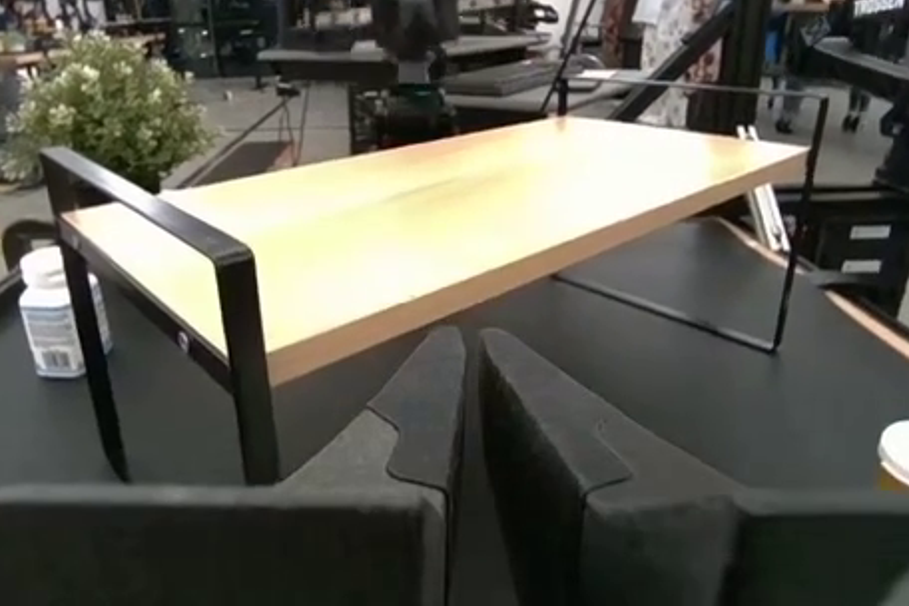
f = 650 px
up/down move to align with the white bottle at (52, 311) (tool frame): Down 13 cm
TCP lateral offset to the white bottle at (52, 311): Left 25 cm
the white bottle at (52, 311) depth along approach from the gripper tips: 30 cm
